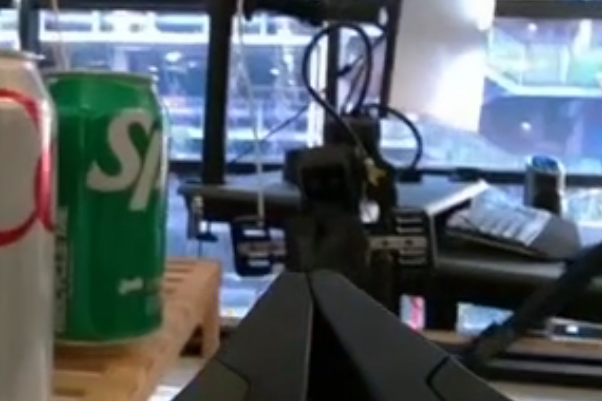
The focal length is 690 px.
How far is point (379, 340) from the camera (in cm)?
7.8
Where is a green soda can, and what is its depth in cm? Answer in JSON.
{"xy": [113, 119], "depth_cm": 29.0}
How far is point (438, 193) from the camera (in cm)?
134.8
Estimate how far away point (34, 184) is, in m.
0.20
